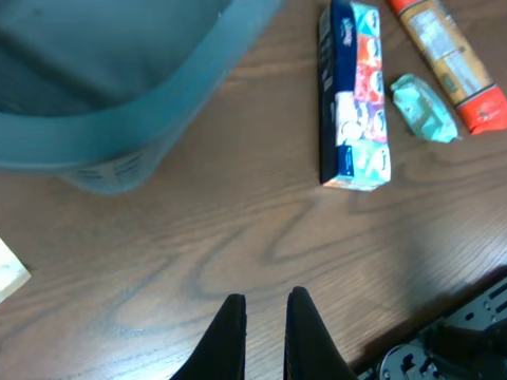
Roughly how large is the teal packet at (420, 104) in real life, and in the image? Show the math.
Actual size ≈ 12.2 cm
Endpoints: (402, 76), (445, 143)
Apparent size = √((445 - 402)² + (143 - 76)²) = 80 px
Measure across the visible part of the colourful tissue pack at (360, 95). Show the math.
Actual size ≈ 8.2 cm
Endpoints: (320, 95), (384, 95)
Apparent size = 384 - 320 = 64 px
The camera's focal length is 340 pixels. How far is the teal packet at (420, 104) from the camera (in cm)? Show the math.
Distance = focal length × actual size / apparent size = 340 × 12.2 / 80 = 51.9 cm
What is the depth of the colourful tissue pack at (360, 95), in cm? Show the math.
Distance = focal length × actual size / apparent size = 340 × 8.2 / 64 = 43.6 cm
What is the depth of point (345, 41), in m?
0.461
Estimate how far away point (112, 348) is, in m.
0.346
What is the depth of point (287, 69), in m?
0.494
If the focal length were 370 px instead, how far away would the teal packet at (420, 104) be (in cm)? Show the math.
Distance = focal length × actual size / apparent size = 370 × 12.2 / 80 = 56.4 cm
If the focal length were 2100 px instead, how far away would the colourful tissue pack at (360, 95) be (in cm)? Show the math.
Distance = focal length × actual size / apparent size = 2100 × 8.2 / 64 = 269.1 cm
